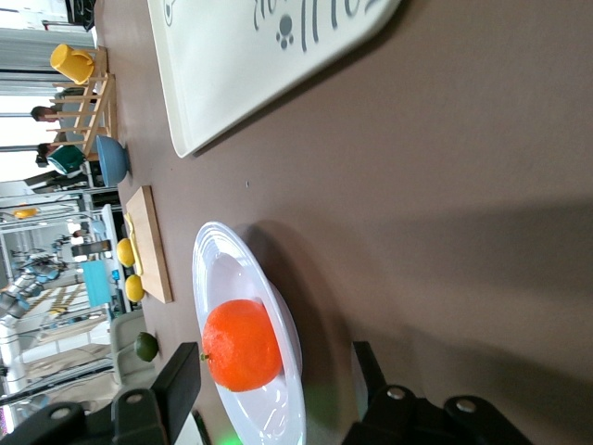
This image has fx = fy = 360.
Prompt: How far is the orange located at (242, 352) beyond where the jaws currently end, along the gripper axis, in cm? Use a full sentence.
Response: Projected onto the approach axis, the distance from the fingertips to the orange located at (242, 352) comes to 9.4 centimetres.

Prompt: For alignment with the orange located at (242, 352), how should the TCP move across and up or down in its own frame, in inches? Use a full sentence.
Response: The in-plane displacement from the gripper axis to the orange located at (242, 352) amounts to 1.2 inches left and 1.8 inches down.

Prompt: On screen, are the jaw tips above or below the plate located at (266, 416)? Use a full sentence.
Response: In the image, the jaw tips are above the plate located at (266, 416).

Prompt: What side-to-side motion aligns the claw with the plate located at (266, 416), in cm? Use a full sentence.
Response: Measured left/right from the fingertips, the plate located at (266, 416) sits 1.6 centimetres left.

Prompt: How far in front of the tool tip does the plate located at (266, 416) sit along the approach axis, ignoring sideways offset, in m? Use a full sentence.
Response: The forward distance from the fingertips along the approach axis to the plate located at (266, 416) is 0.135 metres.

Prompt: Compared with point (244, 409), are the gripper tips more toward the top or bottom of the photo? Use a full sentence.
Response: The gripper tips are nearer the top of the photo than point (244, 409).

